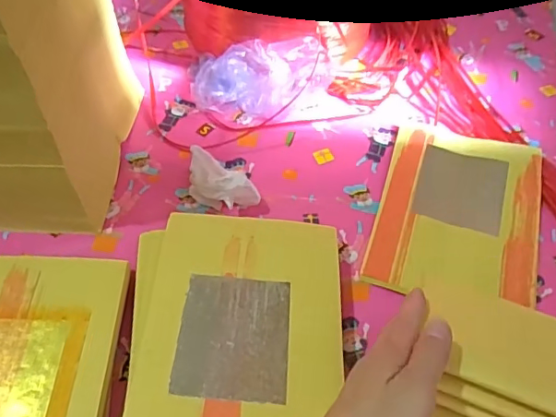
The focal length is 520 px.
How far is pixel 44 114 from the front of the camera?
1.350ft

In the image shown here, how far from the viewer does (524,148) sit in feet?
1.957

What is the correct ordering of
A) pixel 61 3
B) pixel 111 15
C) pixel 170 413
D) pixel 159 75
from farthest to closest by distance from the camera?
pixel 159 75 > pixel 111 15 > pixel 61 3 > pixel 170 413

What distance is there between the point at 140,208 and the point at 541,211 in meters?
0.421

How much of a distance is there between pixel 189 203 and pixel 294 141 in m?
0.150

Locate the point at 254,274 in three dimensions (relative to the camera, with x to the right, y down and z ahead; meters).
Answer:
(-0.020, 0.058, 0.453)

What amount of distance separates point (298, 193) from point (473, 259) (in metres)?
0.190

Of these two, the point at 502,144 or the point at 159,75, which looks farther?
the point at 159,75

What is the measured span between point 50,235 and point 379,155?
369 mm

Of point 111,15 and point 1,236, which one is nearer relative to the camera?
point 1,236

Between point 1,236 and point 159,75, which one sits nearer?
point 1,236

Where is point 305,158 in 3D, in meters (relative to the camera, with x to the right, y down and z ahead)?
(0.032, -0.058, 0.599)

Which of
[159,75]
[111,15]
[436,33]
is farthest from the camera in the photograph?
[436,33]

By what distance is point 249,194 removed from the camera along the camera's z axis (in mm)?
518

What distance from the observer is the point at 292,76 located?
62.5 cm

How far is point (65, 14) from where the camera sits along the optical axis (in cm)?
44.6

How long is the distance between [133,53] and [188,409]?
474mm

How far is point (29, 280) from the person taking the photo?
17.25 inches

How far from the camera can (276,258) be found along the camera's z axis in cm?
46.5

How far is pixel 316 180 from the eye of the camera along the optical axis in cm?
58.1

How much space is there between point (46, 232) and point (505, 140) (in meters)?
0.525

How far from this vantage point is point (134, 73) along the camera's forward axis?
638 millimetres

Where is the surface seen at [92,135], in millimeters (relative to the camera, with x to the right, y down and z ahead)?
(-185, -73, 508)
